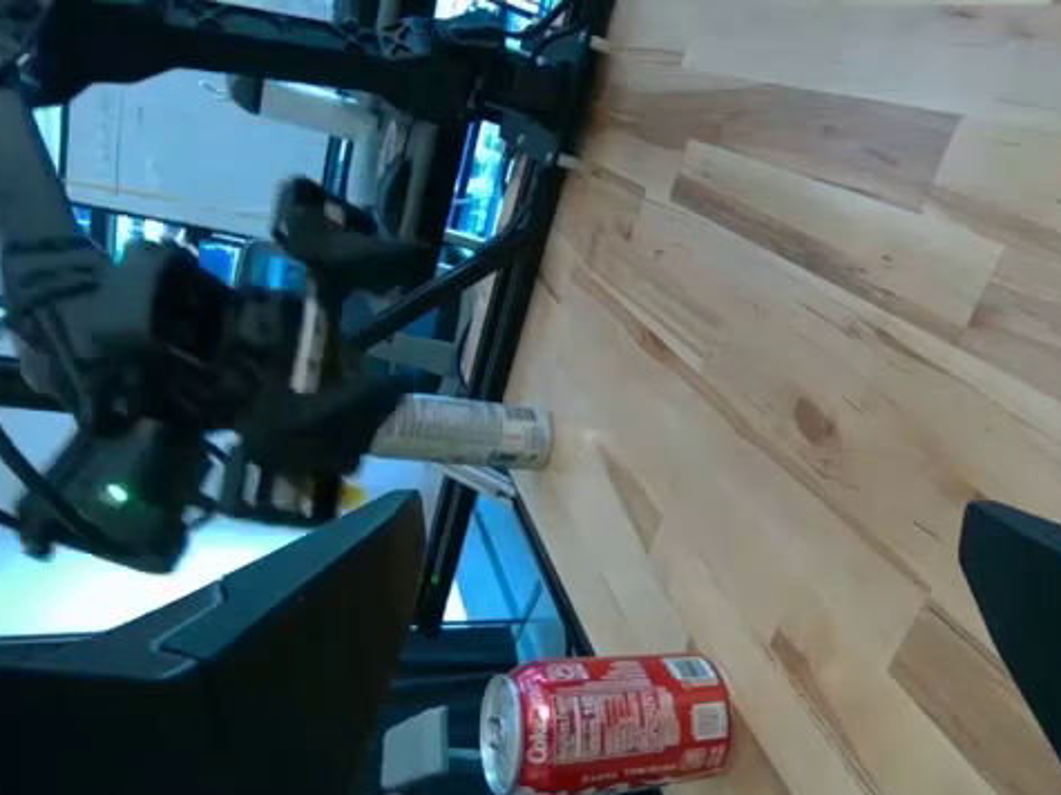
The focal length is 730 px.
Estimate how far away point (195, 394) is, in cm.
35.8
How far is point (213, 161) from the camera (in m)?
2.473
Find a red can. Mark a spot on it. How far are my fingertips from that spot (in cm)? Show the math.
Where the fingertips would meet: pixel (708, 526), depth ≈ 10.9 cm
Red can: pixel (599, 726), depth ≈ 34.6 cm
Forward = object depth - fingertip depth = 34.6 - 10.9 = 23.7 cm
Right of the fingertips ≈ -2.9 cm
Down from the fingertips ≈ 13.7 cm
Total distance = sqrt(forward^2 + right^2 + down^2) = sqrt(23.7^2 + (-2.9)^2 + 13.7^2) = 27.5 cm
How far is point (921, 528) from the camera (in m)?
0.300
